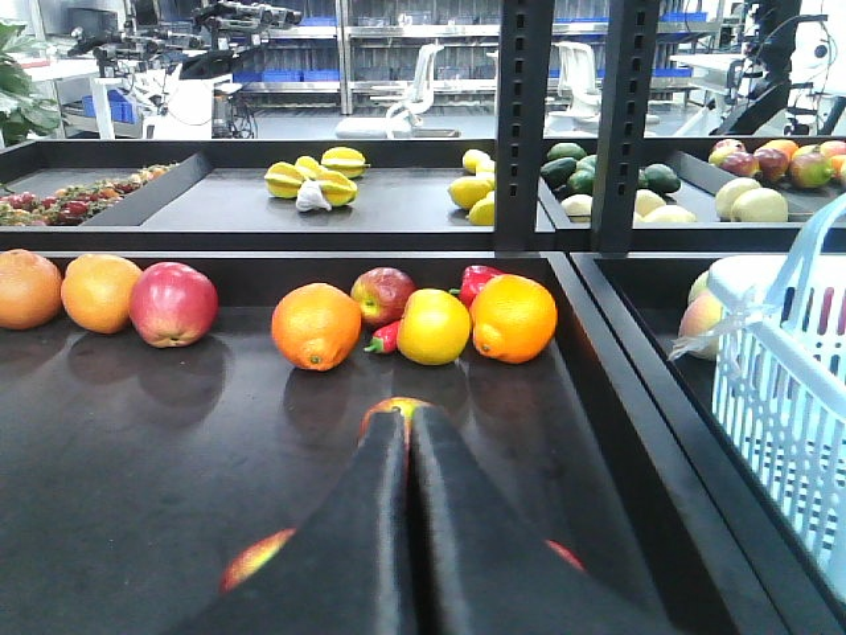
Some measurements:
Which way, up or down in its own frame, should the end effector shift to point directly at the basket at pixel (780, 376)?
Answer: Down.
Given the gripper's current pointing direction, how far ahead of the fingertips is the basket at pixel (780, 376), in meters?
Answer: 0.299 meters.
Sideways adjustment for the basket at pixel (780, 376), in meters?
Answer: 0.266 meters right.
